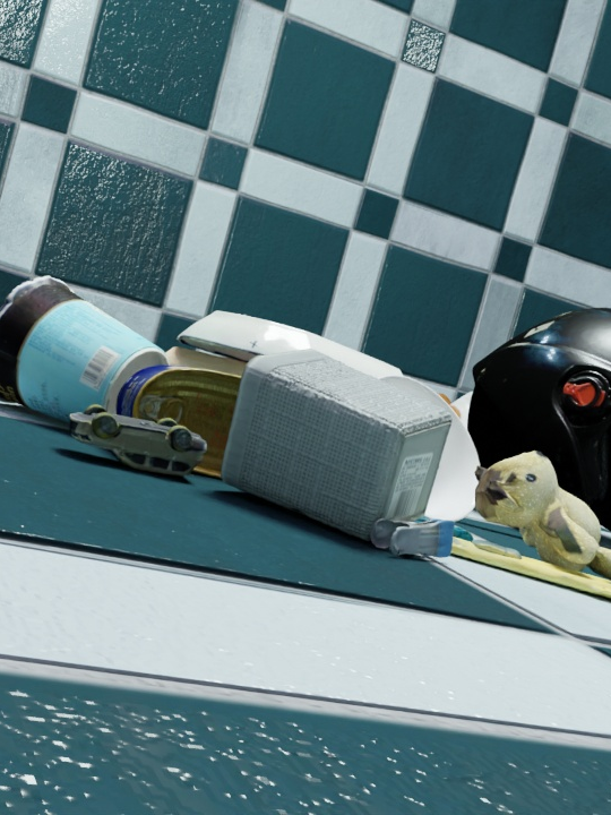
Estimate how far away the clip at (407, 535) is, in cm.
62.3
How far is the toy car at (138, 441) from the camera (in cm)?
68.0
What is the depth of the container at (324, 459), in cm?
67.1
